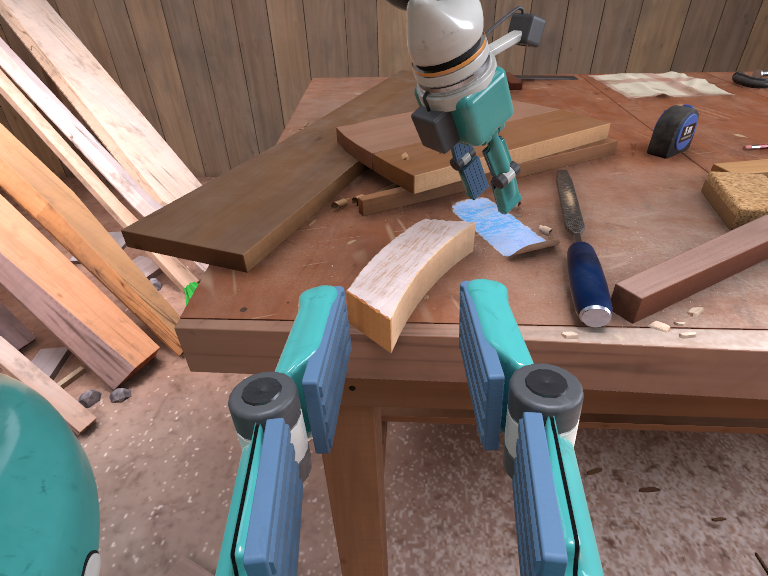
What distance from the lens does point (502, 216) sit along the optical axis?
564 mm

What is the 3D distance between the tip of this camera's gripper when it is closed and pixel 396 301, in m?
0.24

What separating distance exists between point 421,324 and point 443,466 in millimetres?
993

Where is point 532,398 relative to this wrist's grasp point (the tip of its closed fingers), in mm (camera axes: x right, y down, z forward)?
(24, 6, -40)

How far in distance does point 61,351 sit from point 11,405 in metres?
1.59

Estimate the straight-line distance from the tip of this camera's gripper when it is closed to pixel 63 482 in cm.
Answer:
29.6

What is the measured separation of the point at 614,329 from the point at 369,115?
2.045 feet

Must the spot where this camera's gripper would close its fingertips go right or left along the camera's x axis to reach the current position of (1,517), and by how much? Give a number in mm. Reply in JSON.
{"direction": "left", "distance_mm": 229}

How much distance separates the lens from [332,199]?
0.62m

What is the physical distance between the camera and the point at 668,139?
688 mm

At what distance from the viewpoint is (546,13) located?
7.841 feet

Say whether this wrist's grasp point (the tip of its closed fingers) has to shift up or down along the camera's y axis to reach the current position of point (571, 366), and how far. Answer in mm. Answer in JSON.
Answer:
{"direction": "down", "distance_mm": 51}

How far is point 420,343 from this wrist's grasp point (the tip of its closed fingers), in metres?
0.27

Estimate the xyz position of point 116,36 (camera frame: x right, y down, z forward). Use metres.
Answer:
(-1.470, -1.382, 2.574)

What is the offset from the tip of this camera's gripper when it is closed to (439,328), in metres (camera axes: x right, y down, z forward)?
(0.042, 0.019, 0.265)

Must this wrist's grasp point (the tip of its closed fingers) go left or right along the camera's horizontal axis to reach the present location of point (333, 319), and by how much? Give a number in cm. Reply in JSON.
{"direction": "left", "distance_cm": 1.9}

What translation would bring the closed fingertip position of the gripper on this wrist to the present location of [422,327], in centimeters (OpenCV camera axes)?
(2.7, 1.8, 26.7)

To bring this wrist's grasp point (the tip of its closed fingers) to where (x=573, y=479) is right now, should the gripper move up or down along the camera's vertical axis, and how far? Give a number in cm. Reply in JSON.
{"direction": "down", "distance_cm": 2.0}

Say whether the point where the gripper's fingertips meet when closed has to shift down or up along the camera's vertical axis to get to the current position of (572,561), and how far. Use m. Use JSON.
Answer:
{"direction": "down", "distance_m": 0.025}

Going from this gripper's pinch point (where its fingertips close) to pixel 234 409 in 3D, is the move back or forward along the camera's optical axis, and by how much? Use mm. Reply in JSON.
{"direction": "back", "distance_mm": 37}
